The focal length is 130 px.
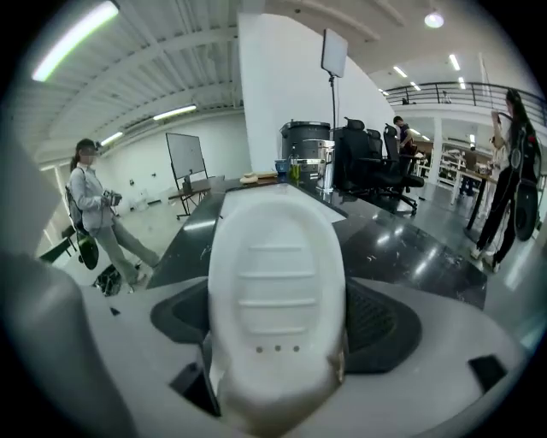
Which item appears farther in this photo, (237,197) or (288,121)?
(288,121)

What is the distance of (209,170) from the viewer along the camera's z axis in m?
4.229

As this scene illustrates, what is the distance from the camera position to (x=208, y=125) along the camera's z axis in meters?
3.654

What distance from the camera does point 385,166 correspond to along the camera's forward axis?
4.709ft

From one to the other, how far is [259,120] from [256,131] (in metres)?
0.115

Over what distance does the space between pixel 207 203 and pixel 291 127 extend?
1360 millimetres

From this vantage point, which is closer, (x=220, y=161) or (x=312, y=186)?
(x=312, y=186)

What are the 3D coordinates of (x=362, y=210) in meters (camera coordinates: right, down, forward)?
(0.244, -0.014, 0.313)

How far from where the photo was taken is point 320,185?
1.557 feet

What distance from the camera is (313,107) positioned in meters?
1.354

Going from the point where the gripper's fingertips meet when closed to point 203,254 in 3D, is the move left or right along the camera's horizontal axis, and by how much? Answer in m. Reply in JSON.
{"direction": "left", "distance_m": 0.112}

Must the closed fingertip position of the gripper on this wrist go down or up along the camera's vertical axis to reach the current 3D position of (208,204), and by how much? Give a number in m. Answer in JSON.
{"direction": "up", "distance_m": 0.092}

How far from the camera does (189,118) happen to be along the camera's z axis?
10.664 feet

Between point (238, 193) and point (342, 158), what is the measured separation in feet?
5.333

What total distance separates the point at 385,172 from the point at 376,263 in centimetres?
184.6

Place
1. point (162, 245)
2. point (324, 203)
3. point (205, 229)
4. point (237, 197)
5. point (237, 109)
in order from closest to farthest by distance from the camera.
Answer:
1. point (205, 229)
2. point (324, 203)
3. point (237, 197)
4. point (162, 245)
5. point (237, 109)

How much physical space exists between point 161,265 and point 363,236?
36.7cm

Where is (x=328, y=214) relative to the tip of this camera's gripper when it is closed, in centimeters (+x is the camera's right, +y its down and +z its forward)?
(15.3, -5.5, 22.3)

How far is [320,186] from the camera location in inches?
18.79

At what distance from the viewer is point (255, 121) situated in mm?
1104

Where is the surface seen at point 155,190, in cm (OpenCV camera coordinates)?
(-416.5, -86.4, 353.6)

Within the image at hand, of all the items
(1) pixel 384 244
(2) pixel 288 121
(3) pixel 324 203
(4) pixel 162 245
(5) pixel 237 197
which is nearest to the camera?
(1) pixel 384 244

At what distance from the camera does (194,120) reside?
3.387 metres

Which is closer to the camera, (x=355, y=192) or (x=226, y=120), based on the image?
(x=355, y=192)

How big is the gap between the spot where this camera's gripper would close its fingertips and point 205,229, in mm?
225

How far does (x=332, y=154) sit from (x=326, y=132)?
1.295m

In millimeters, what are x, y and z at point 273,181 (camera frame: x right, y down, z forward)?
(-4, -178, 676)
